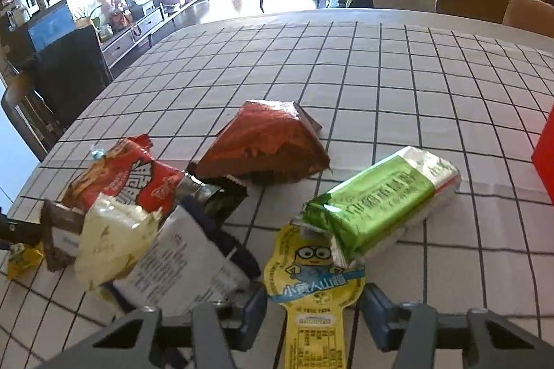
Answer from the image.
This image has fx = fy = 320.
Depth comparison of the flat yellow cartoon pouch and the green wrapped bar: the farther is the green wrapped bar.
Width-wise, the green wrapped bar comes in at 47 millimeters.
